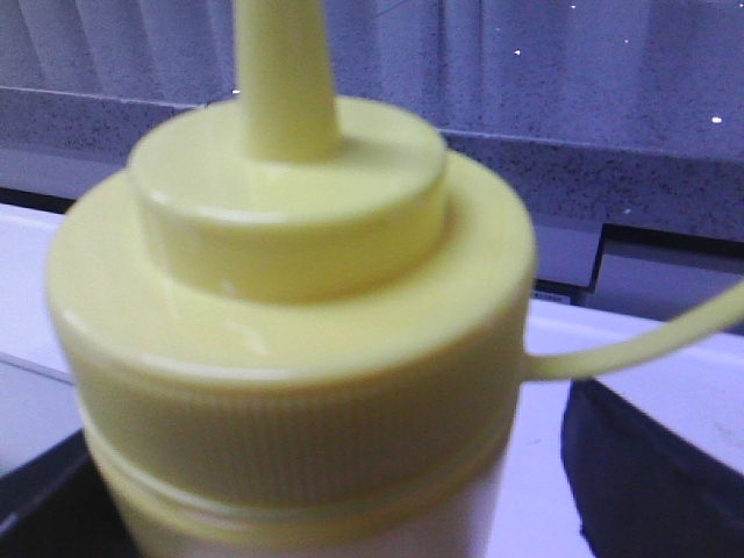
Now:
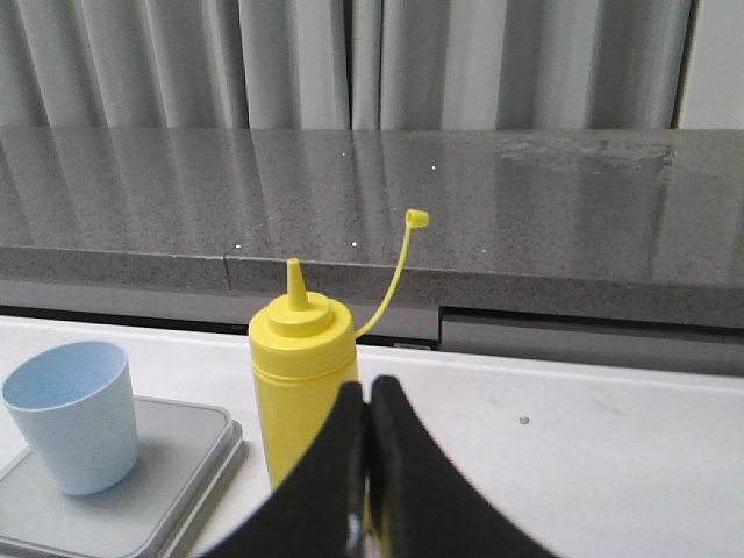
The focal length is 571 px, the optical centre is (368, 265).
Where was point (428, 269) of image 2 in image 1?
[604, 146]
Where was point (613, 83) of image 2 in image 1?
out of view
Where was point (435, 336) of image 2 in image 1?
[582, 279]
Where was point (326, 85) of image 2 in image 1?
out of view
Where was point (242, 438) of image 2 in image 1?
hidden
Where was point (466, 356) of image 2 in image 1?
[647, 326]
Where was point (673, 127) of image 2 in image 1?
out of view
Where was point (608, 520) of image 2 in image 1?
out of view
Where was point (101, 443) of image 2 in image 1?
out of view
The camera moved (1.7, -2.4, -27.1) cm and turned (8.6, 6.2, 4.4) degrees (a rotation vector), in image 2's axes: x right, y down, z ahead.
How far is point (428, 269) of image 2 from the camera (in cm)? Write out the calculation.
Same point in image 1: (604, 146)
Lens distortion: small
Without the rotation = (604, 146) rotated by (-8.6, -6.2, -4.4) degrees = (524, 222)
Parallax in x = 524 - 428 = 96 px
Pixels from centre = 524 - 368 = 156 px
Depth = (focal length · move right - pixels from centre · move ahead) / parallax = (571 · 1.7 - 156 · (-27.1)) / 96 = (970.7 - (-4227.6)) / 96 = 5198.3 / 96 = 54.1 cm
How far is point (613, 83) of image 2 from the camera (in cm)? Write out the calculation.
Same point in image 1: out of view, so can't triangulate
Estimated depth ≈ 105.0 cm
